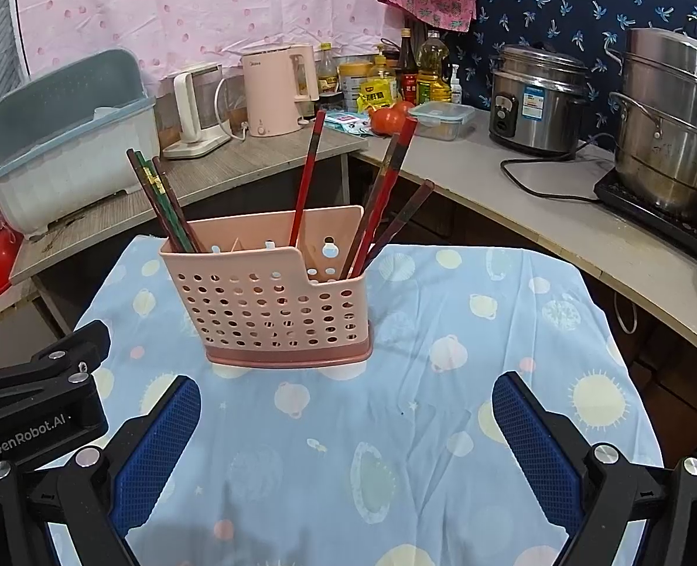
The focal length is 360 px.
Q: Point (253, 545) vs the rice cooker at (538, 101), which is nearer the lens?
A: Point (253, 545)
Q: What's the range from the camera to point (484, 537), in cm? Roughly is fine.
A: 21 centimetres
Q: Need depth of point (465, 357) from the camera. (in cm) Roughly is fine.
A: 36 centimetres
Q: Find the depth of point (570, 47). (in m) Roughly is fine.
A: 0.71 metres
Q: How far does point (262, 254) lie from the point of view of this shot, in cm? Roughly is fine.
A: 28 centimetres
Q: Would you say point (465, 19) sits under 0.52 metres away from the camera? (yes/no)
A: No
